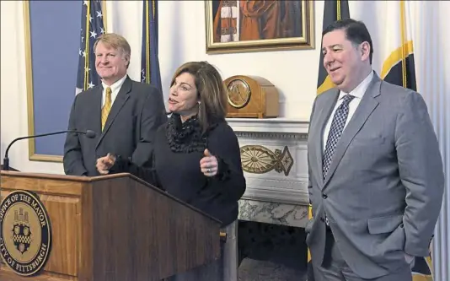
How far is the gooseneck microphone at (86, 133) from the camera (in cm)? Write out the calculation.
Edge pixels: (1, 166), (94, 131)
Real size across the view ≈ 40.9 cm
Apparent size = √((94 − 1)² + (166 − 131)²) = 99 px
Focal length ≈ 600 px
Depth = focal length × real size / apparent size = 600 × 40.9 / 99 = 247.9 cm
